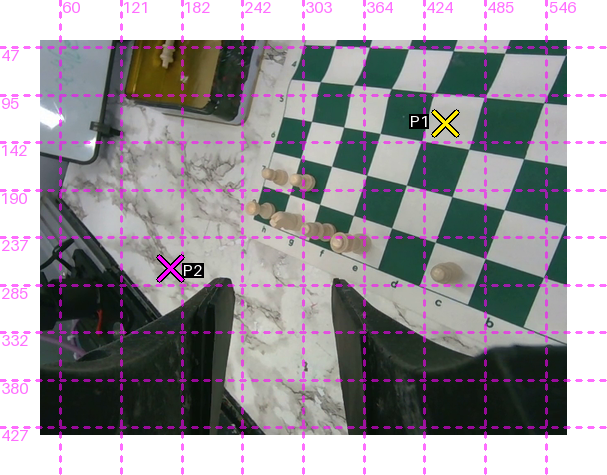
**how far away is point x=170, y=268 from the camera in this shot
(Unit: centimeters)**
46.1 centimetres

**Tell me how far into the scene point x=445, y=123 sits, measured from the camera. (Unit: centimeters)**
28.1 centimetres

